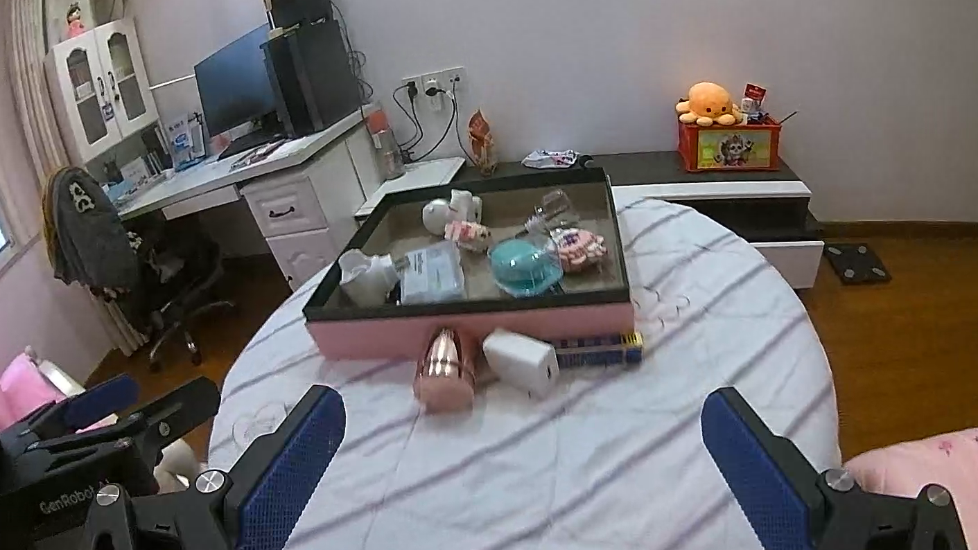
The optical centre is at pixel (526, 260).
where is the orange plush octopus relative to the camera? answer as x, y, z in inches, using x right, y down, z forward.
22.5, -19.8, 45.6
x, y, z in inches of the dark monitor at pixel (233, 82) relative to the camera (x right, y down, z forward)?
-46.7, -30.7, 53.1
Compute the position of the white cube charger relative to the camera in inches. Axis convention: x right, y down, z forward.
0.1, 2.5, 11.4
